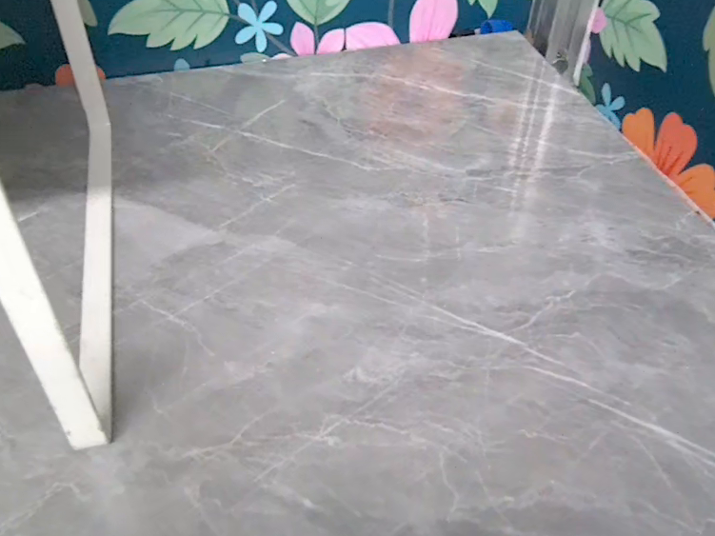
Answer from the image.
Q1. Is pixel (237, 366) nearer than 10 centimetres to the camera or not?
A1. nope

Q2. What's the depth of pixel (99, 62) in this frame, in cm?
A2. about 43.3 centimetres

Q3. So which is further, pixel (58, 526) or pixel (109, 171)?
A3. pixel (109, 171)

